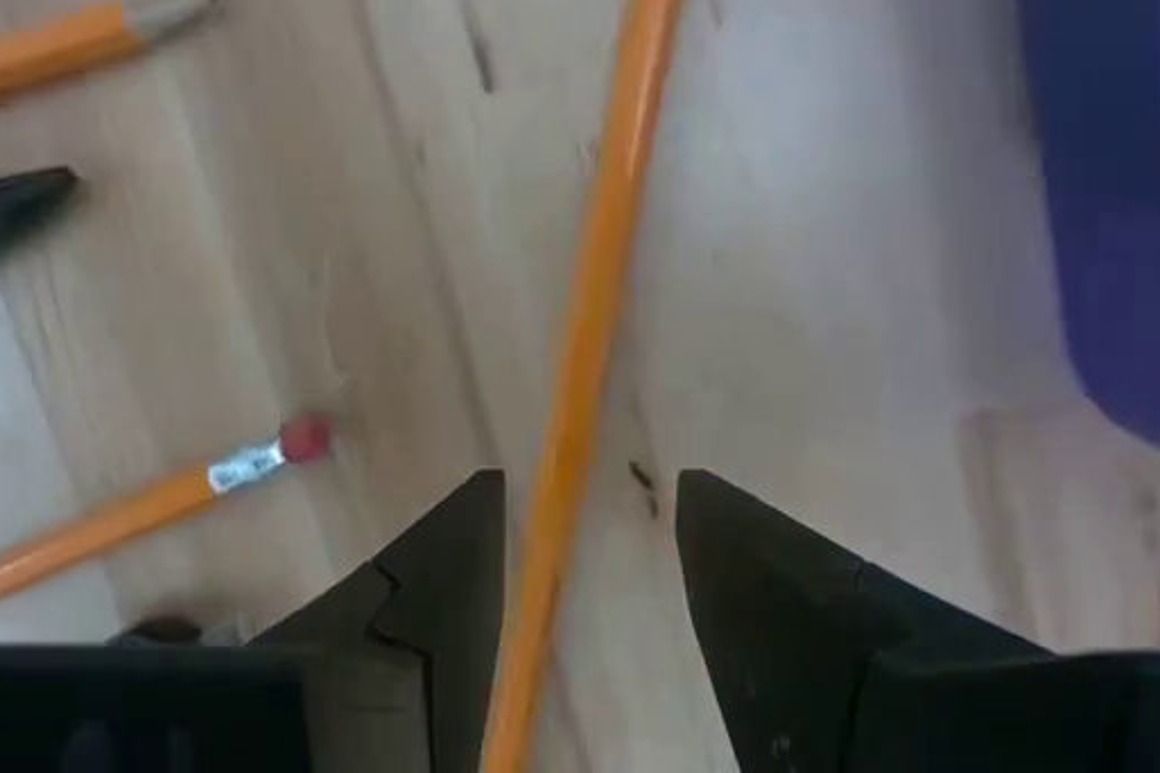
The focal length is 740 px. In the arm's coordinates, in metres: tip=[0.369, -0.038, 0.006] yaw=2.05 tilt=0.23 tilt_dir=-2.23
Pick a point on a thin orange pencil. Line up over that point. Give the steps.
Thin orange pencil: at (580, 389)
Spot straight below the gripper: (596, 465)
Offset right in the picture ≈ -0.003 m
Offset up in the picture ≈ 0.013 m
Picture right, in the arm's axes = (cos(yaw), sin(yaw)) = (cos(2.05), sin(2.05)) = (-0.461, 0.887)
Picture up, in the arm's axes = (-sin(yaw), cos(yaw)) = (-0.887, -0.461)
Move = offset right * picture right + offset up * picture up = -0.003 * (-0.461, 0.887) + 0.013 * (-0.887, -0.461) = (-0.010, -0.009) m
New position = tip + move = (0.369, -0.038) + (-0.010, -0.009) = (0.359, -0.047) m
Length of the move = sqrt((-0.010)^2 + (-0.009)^2) = 0.013 m
Lined up before the move (within 0.02 m)? 0.013 < 0.02, so yes
